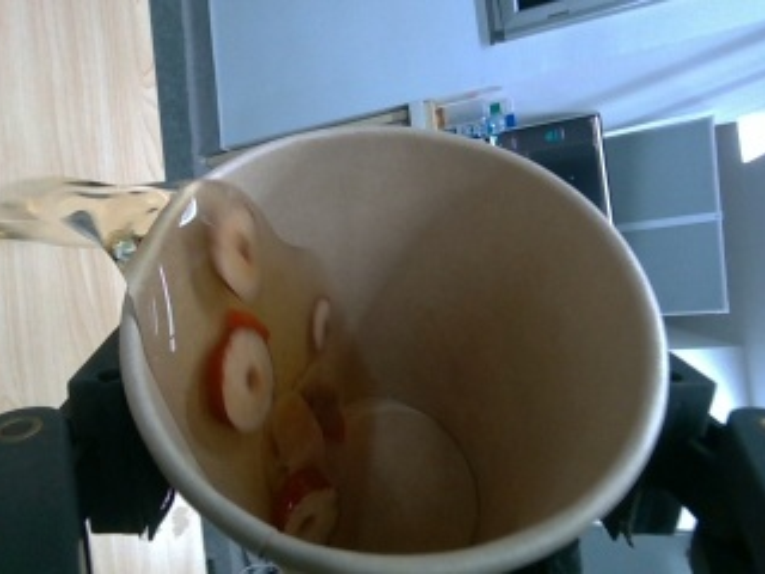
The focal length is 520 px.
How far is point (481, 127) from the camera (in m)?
1.497
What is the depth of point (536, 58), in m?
1.318
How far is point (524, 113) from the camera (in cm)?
158.2
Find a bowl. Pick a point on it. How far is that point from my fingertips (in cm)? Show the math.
Where the fingertips would meet: at (359, 317), depth ≈ 11.2 cm
Bowl: at (486, 355), depth ≈ 11.4 cm
Forward = object depth - fingertip depth = 11.4 - 11.2 = 0.2 cm
Right of the fingertips ≈ 2.8 cm
Down from the fingertips ≈ 0.8 cm
Distance = √(forward² + right² + down²) = √(0.2² + 2.8² + 0.8²) = 2.9 cm
